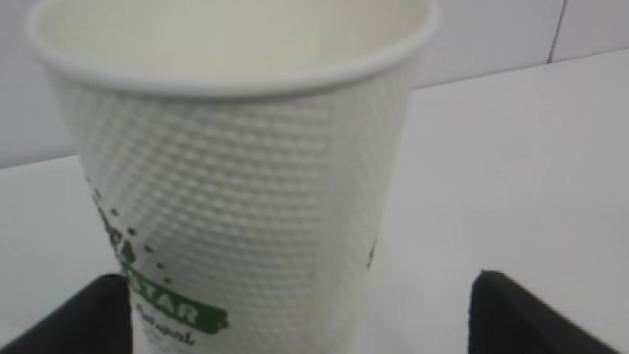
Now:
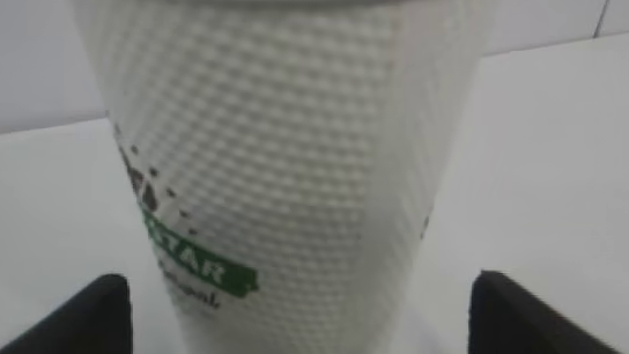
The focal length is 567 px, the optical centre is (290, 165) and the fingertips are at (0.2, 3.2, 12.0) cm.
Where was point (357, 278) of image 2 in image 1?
[315, 309]
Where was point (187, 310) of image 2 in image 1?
[165, 348]
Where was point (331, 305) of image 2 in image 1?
[293, 335]
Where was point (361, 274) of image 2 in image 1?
[318, 306]
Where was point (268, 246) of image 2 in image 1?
[235, 288]
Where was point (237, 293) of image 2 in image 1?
[210, 331]
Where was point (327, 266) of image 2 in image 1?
[287, 301]
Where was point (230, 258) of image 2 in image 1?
[203, 301]
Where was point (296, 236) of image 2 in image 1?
[258, 279]
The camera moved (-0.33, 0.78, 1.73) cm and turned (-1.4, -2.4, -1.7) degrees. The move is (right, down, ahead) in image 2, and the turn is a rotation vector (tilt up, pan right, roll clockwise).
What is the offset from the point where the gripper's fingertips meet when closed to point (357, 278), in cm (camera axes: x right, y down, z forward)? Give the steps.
In image 1: (315, 309)
Lens distortion: small, but the parallax is too slight for a reliable depth
Depth by eye ≈ 11.7 cm
Right of the camera = (x - centre x) · depth / focal length = (357 - 290) · 11.7 / 567 = 1.4 cm
Down from the camera = (y - centre y) · depth / focal length = (278 - 165) · 11.7 / 567 = 2.3 cm
From the fingertips = (right, down, depth) - fingertips = (1.4, 2.3, 11.7) - (0.2, 3.2, 12.0) = (1.2, -0.9, -0.3) cm
Between the fingers? yes
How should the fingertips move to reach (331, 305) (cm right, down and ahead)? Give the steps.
In image 1: (293, 335)
Lens distortion: small
With the camera's turn undone = (293, 335) rotated by (1.4, 2.4, 1.7) degrees = (312, 321)
Disparity in x = 312 - 331 = -19 px
Pixels from centre = 312 - 290 = 22 px
Depth = (focal length · move right - pixels from centre · move ahead) / disparity = (567 · (-0.33) - 22 · 1.73) / (-19) = (-187.11 - 38.06) / (-19) = -225.17 / (-19) = 11.9 cm
Right of the camera = (x - centre x) · depth / focal length = (331 - 290) · 11.9 / 567 = 0.9 cm
Down from the camera = (y - centre y) · depth / focal length = (305 - 165) · 11.9 / 567 = 2.9 cm
From the fingertips = (right, down, depth) - fingertips = (0.9, 2.9, 11.9) - (0.2, 3.2, 12.0) = (0.7, -0.3, -0.1) cm
Between the fingers? yes
